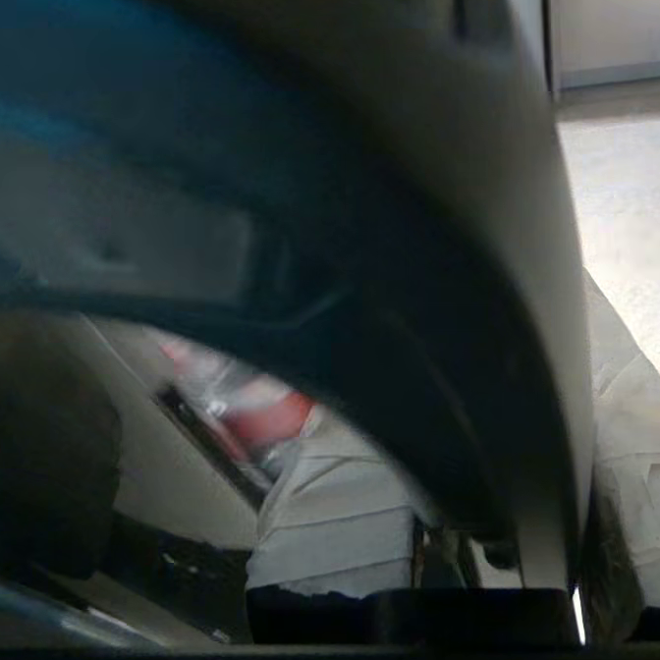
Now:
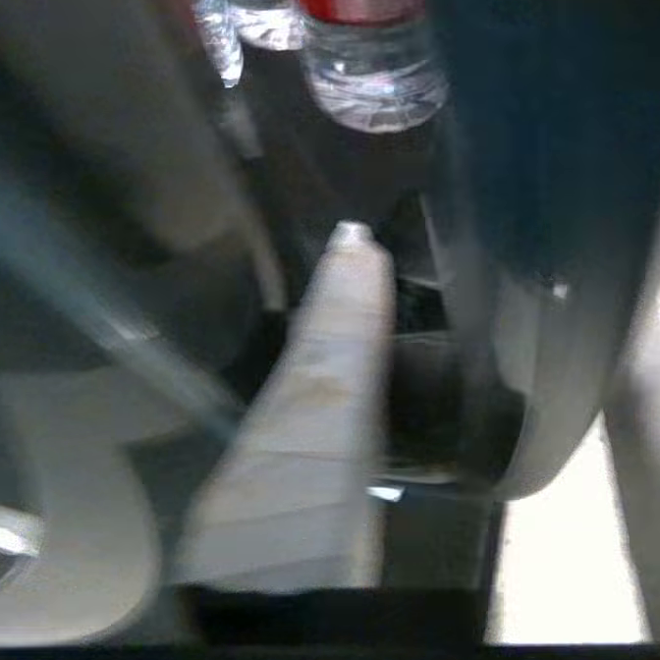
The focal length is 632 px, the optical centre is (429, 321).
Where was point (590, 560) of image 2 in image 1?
out of view
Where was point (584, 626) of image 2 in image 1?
out of view
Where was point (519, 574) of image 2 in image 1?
out of view
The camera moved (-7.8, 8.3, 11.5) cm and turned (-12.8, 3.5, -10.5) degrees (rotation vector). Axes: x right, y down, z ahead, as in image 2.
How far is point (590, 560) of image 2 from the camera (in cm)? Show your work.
Same point in image 1: out of view, so can't triangulate
Depth: about 19.6 cm
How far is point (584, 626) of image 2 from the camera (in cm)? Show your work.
Same point in image 1: out of view, so can't triangulate
Depth: about 19.3 cm
